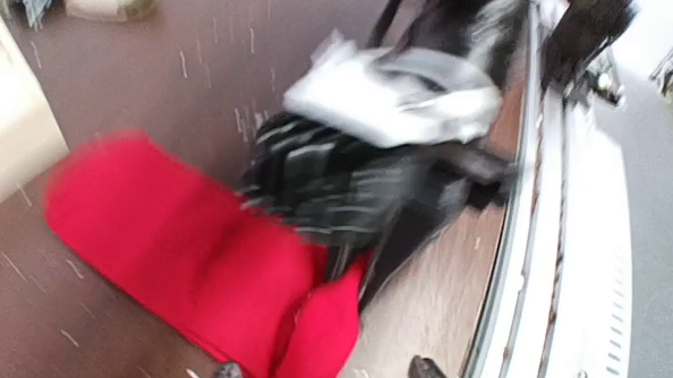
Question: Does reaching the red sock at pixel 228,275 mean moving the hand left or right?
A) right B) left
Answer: B

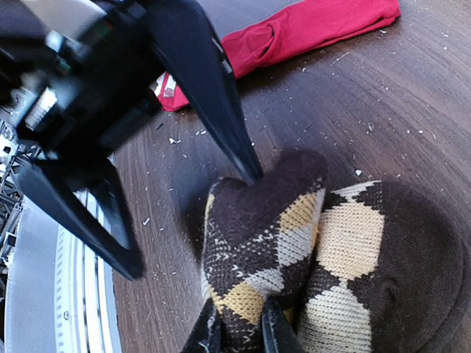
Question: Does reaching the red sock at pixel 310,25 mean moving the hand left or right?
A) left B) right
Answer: B

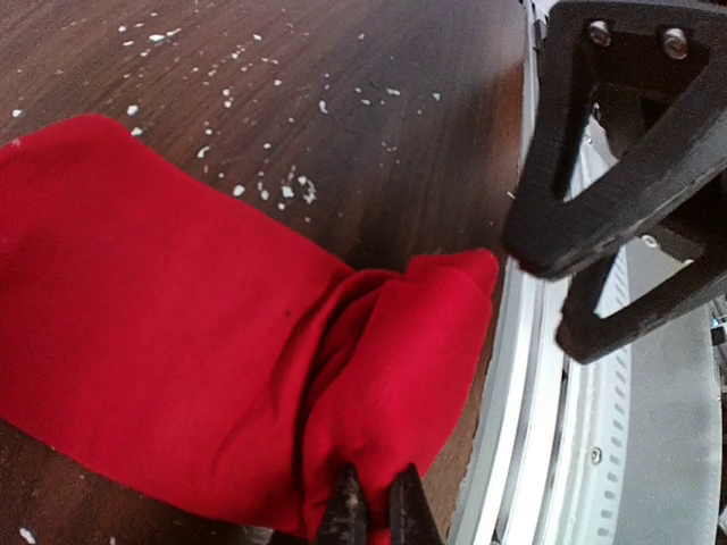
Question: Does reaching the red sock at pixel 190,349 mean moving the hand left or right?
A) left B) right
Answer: A

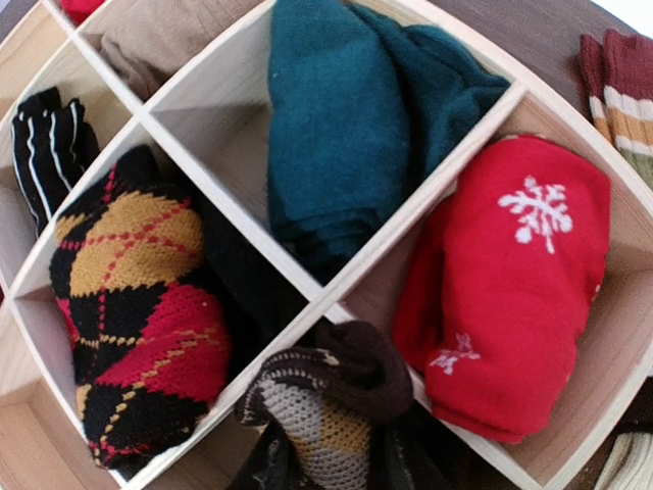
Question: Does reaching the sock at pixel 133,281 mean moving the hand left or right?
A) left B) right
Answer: A

